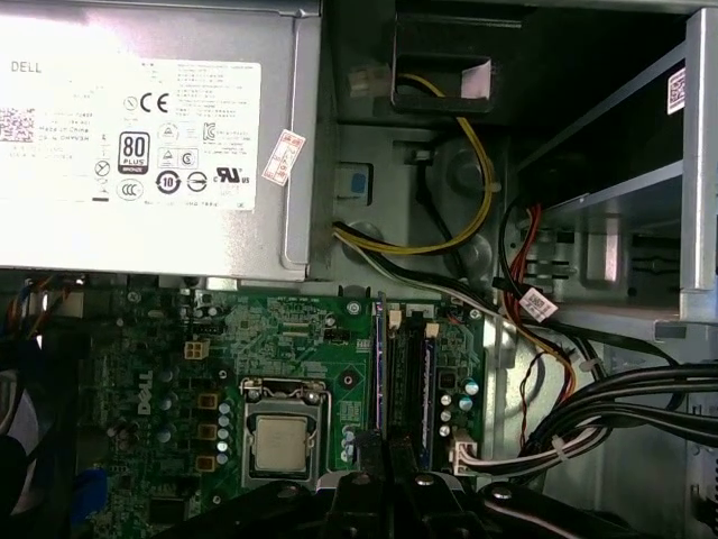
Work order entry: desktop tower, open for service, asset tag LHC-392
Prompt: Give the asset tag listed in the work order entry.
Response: LHC-392

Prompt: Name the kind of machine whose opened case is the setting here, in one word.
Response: Computer

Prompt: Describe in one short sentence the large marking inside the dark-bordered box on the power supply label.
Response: It reads "80 PLUS" with "BRONZE" beneath it.

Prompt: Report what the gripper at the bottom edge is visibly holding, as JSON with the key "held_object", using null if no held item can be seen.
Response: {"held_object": null}

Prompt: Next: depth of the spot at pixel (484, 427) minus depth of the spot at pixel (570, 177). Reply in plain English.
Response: The range offset of the spot at pixel (484, 427) beyond the spot at pixel (570, 177) is 2.4 in.

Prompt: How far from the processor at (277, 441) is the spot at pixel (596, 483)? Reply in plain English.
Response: The vector from the spot at pixel (596, 483) to the processor at (277, 441) has a length of 7.9 in.

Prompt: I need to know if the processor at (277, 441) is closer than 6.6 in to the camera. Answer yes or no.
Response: no

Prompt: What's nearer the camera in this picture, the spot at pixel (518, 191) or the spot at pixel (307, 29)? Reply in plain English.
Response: Out of the spot at pixel (518, 191) and the spot at pixel (307, 29), closest to the camera is the spot at pixel (307, 29).

